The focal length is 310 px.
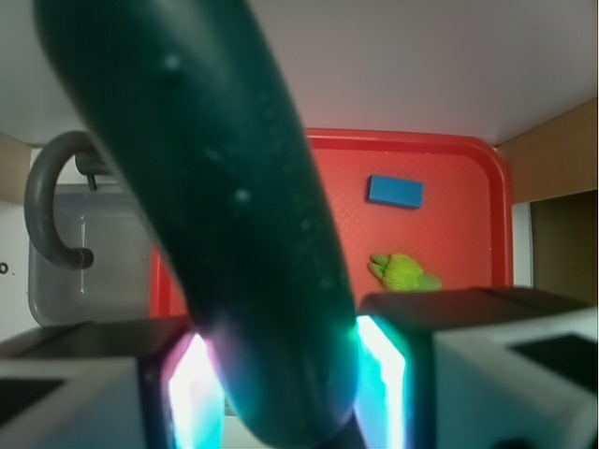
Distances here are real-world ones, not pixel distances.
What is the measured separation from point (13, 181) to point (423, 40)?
457 millimetres

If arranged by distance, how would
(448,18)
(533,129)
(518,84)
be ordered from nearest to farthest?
1. (448,18)
2. (518,84)
3. (533,129)

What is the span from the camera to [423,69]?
0.236 metres

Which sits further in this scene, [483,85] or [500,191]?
[500,191]

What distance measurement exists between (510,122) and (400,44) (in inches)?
6.92

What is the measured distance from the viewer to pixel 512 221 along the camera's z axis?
0.339 meters

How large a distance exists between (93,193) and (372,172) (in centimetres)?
32.6

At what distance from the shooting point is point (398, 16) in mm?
185

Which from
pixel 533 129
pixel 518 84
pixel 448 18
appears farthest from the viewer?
pixel 533 129

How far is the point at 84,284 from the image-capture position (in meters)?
0.348

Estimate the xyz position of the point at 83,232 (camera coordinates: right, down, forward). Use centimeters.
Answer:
(-23.4, 0.4, 35.0)

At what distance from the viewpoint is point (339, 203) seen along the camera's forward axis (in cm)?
35.1

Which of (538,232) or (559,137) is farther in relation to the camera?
(538,232)

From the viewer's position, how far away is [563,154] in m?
0.262

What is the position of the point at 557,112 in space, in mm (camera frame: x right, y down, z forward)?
(259, -110, 266)

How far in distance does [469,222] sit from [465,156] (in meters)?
0.077

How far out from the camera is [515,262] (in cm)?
35.0

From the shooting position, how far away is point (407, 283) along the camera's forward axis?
0.314 metres

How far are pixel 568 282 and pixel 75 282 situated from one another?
21.60 inches

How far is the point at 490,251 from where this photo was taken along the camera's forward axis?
1.139 feet

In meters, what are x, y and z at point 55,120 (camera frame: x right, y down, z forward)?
(-0.244, -0.116, 0.311)

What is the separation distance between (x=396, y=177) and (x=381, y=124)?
0.204 ft

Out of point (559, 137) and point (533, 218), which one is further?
point (533, 218)
